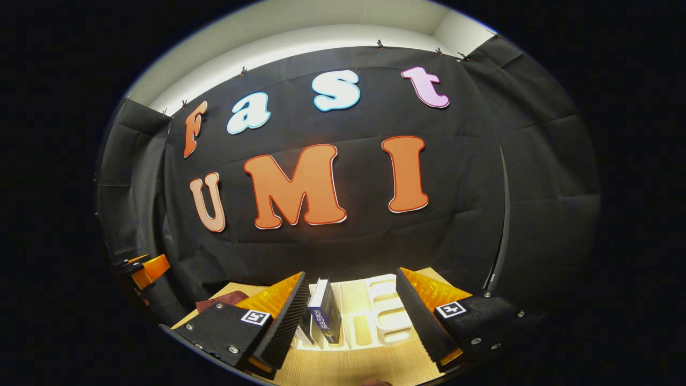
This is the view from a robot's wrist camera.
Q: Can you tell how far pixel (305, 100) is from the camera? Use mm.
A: 511 mm
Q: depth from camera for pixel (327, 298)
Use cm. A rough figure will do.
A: 37 cm
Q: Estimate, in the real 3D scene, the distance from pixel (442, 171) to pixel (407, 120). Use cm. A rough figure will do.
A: 24 cm
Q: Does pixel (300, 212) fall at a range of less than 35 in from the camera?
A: yep
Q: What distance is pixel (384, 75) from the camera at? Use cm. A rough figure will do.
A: 49 cm
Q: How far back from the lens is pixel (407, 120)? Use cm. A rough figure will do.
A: 51 cm
